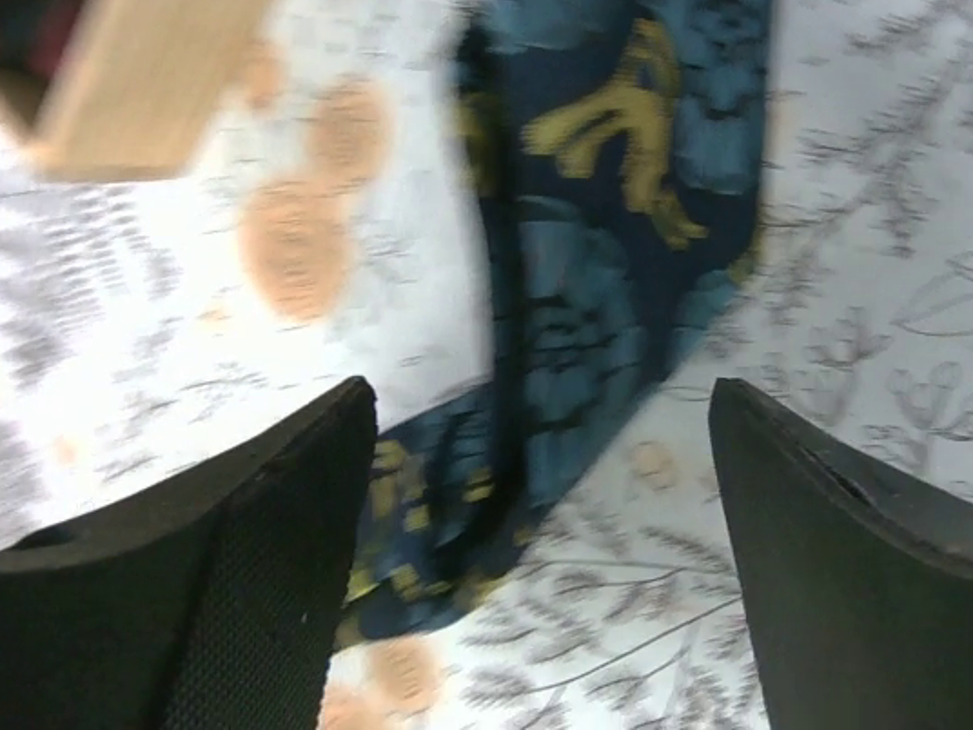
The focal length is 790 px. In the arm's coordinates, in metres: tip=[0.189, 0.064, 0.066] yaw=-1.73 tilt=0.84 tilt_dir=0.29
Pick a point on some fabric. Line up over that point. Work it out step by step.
Fabric: at (614, 44)
Where the gripper would land: (551, 396)
Gap right in the picture: about 0.008 m
Gap up in the picture: about 0.067 m
Picture right, in the arm's axes = (cos(yaw), sin(yaw)) = (cos(-1.73), sin(-1.73)) = (-0.159, -0.987)
Picture up, in the arm's axes = (-sin(yaw), cos(yaw)) = (0.987, -0.159)
Move = gap right * picture right + gap up * picture up = 0.008 * (-0.159, -0.987) + 0.067 * (0.987, -0.159) = (0.065, -0.019) m
Goal = tip + move = (0.189, 0.064) + (0.065, -0.019) = (0.254, 0.045) m
Distance to move = sqrt(0.065^2 + (-0.019)^2) = 0.068 m
Lined up to begin with (within 0.02 m)? 0.068 >= 0.02, so no
